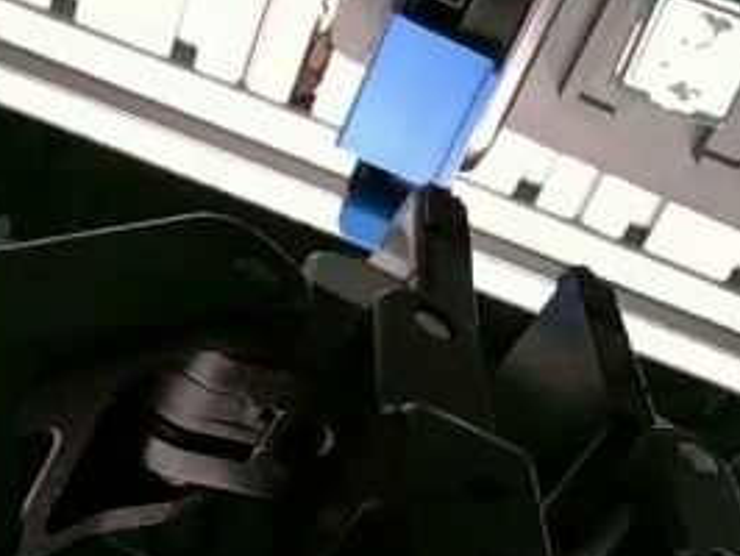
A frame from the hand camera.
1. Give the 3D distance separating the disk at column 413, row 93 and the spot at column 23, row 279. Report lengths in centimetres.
About 10.6 cm.
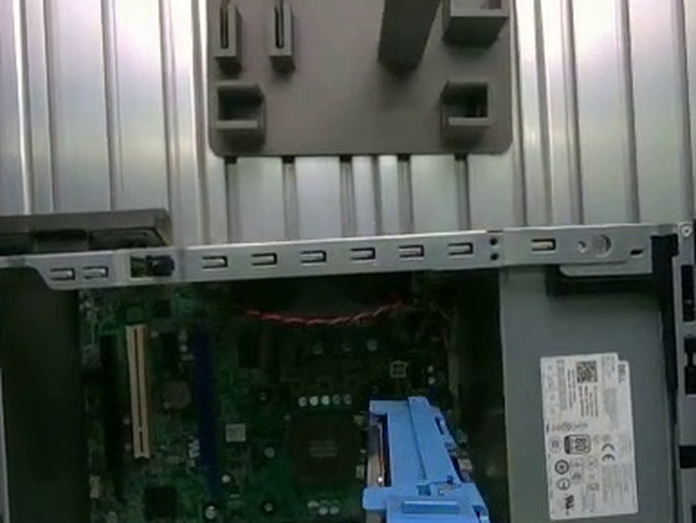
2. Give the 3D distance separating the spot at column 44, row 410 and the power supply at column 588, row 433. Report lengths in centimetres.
About 28.8 cm.
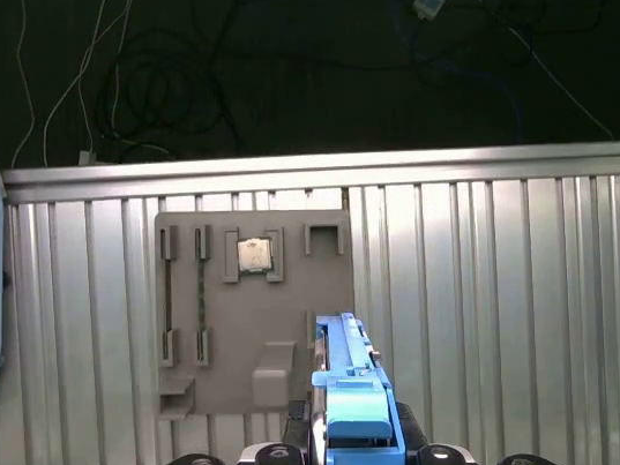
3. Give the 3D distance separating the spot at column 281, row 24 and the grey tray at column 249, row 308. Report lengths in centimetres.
About 106.7 cm.
